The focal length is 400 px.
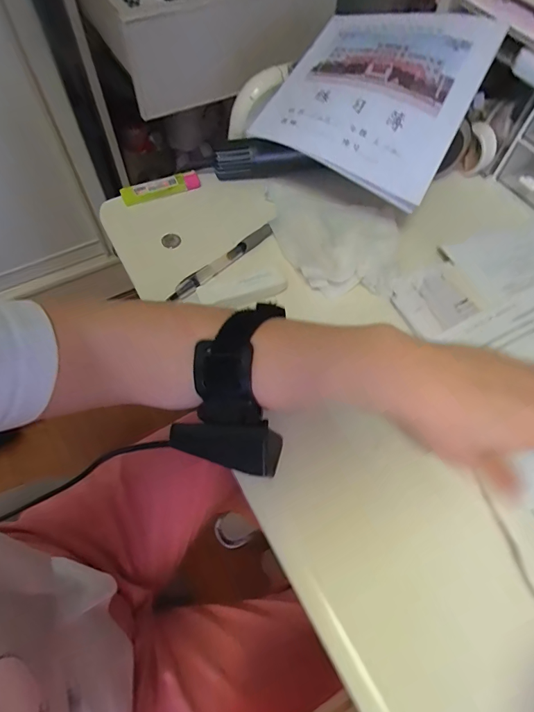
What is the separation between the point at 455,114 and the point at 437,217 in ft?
0.305

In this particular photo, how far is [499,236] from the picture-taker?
392 millimetres

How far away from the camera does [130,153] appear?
1.205 metres

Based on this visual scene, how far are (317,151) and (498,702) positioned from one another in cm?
41.6

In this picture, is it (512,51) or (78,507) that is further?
(78,507)

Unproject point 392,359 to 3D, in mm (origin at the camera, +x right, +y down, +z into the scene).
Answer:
(68, 2, 216)

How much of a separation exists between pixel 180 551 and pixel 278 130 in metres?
0.496

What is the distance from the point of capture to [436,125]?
1.107ft

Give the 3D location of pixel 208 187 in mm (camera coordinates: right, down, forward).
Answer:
(-65, -188, 442)

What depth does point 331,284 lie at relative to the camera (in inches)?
13.98

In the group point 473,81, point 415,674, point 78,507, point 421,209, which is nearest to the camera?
point 415,674

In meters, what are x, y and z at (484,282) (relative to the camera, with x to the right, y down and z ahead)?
(0.195, -0.066, 0.355)

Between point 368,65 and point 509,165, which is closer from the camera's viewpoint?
point 368,65

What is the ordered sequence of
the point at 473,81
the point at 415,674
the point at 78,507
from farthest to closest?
the point at 78,507
the point at 473,81
the point at 415,674

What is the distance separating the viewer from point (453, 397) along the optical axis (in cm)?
21.4

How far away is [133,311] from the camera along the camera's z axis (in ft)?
0.842

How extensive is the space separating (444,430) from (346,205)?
10.45 inches

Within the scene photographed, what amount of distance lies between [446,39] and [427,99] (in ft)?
0.217

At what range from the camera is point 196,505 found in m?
0.536

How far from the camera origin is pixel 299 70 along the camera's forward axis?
378mm

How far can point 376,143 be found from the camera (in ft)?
1.121

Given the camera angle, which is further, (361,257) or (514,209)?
(514,209)

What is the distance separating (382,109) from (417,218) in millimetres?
108
